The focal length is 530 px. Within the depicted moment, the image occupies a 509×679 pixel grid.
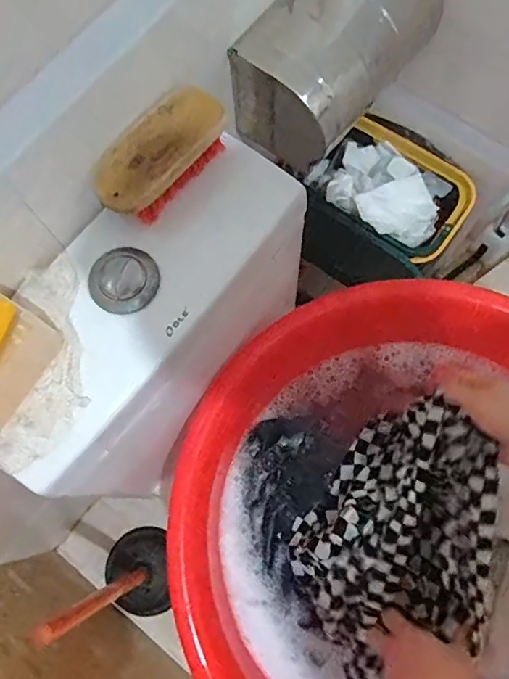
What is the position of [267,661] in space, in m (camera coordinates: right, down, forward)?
(0.013, 0.342, 0.557)

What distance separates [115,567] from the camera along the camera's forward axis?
3.227 feet

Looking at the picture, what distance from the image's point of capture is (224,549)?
579 mm

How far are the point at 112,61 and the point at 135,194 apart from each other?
166 mm

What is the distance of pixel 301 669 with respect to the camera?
0.556m

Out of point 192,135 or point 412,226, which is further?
point 412,226

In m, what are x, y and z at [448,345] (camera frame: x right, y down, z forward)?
(0.236, 0.007, 0.639)

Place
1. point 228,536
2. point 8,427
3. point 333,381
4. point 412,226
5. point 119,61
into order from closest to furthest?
1. point 8,427
2. point 119,61
3. point 228,536
4. point 333,381
5. point 412,226

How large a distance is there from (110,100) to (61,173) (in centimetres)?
8.8

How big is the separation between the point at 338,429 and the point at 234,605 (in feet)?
0.740

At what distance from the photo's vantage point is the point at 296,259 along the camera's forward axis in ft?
1.913

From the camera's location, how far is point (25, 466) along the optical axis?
0.402 meters

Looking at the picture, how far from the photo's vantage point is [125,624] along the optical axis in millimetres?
972

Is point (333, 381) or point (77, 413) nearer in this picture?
point (77, 413)

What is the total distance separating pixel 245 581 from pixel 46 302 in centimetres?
36.3

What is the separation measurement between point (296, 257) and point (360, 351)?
15.6cm

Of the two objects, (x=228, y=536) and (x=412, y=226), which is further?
(x=412, y=226)

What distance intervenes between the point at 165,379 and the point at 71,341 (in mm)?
100

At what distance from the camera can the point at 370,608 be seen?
0.524m

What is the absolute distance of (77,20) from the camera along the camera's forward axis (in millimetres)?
483

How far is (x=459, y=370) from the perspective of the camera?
0.641m

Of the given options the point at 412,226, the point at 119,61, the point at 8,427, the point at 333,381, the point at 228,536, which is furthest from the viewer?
the point at 412,226

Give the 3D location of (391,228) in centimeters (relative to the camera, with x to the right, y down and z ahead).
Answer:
(18.9, -15.4, 72.7)
